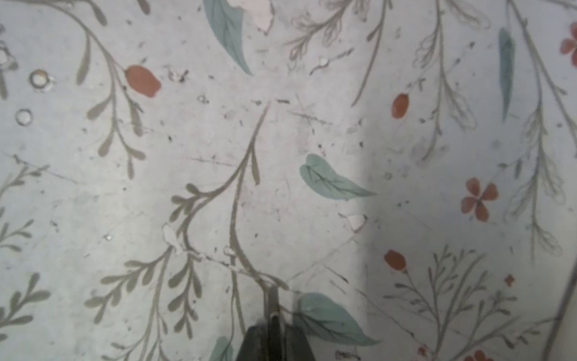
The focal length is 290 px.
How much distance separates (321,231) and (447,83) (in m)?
0.07

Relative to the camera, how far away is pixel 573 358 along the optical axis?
10.6cm

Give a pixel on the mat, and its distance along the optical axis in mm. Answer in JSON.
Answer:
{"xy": [44, 196], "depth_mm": 87}

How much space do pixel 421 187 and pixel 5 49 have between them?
13.9cm

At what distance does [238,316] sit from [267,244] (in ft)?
0.08

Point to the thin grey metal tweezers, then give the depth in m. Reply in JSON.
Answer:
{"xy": [271, 300], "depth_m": 0.098}

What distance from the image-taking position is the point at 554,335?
112 millimetres

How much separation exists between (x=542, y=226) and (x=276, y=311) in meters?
0.10

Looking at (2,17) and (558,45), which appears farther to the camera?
(558,45)

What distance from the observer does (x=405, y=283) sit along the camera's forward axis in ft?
0.34

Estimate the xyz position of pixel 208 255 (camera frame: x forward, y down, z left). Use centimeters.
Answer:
(9.4, 2.3, 2.7)

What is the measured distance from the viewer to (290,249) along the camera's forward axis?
0.321 ft

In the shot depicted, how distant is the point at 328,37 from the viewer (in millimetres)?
96

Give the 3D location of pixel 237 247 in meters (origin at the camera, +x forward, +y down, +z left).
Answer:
(0.095, 0.021, 0.017)

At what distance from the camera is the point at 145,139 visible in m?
0.09

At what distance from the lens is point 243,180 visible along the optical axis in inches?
3.73

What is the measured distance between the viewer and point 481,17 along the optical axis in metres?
0.10

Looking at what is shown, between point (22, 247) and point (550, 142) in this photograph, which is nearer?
point (22, 247)
